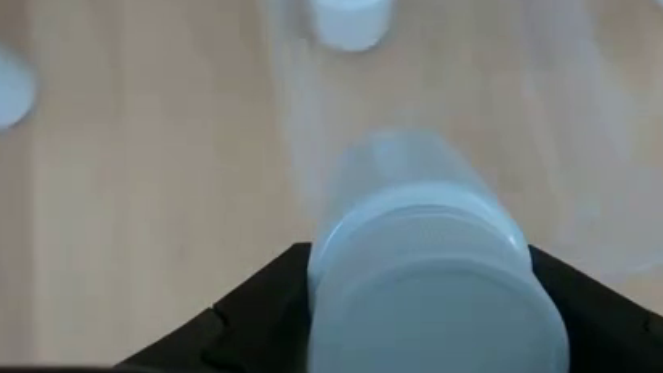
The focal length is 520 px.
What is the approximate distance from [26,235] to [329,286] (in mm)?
250

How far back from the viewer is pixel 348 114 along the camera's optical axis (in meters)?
0.287

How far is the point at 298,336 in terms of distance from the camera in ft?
0.277

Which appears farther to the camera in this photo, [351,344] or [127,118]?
[127,118]

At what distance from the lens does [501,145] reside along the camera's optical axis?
0.940 ft

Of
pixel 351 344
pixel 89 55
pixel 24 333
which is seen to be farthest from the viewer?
pixel 89 55

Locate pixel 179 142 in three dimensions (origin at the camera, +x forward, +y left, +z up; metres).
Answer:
(0.283, 0.082, 0.024)

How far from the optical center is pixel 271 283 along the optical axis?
0.282 feet

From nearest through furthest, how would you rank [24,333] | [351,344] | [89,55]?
[351,344], [24,333], [89,55]

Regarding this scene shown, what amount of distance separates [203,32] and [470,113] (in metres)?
0.157

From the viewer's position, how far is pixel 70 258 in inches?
10.69

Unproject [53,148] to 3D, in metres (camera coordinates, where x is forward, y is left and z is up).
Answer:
(0.280, 0.148, 0.020)

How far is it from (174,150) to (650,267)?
267 mm

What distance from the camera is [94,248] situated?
27.3 cm

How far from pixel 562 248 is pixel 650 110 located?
9.8 centimetres

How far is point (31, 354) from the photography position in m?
0.264

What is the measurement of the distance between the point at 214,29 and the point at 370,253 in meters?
0.247

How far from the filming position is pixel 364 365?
0.243ft

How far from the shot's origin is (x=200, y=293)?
0.270 meters

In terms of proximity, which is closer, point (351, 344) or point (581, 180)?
point (351, 344)

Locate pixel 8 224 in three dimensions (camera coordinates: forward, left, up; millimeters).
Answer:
(273, 168, -20)

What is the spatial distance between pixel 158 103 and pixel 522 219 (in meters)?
0.208
